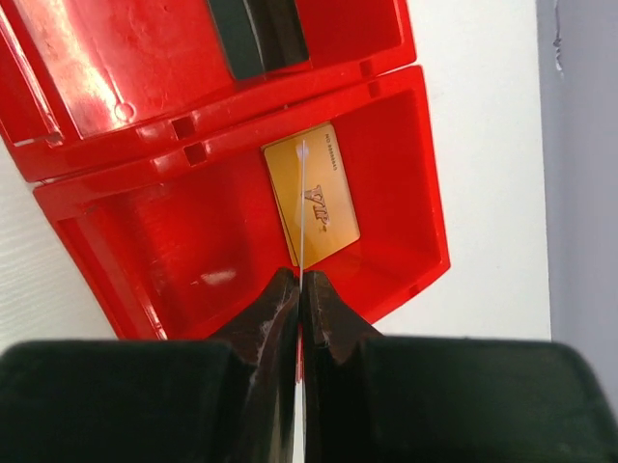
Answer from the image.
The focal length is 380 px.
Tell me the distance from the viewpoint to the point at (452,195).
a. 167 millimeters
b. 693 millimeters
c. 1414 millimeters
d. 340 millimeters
d. 340 millimeters
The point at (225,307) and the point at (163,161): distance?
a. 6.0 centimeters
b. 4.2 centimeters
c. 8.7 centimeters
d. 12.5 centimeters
d. 12.5 centimeters
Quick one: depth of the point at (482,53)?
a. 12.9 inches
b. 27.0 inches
a. 12.9 inches
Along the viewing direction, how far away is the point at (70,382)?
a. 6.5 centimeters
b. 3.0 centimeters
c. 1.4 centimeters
b. 3.0 centimeters
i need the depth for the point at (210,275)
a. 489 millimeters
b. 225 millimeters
b. 225 millimeters
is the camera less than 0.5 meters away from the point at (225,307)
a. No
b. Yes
b. Yes
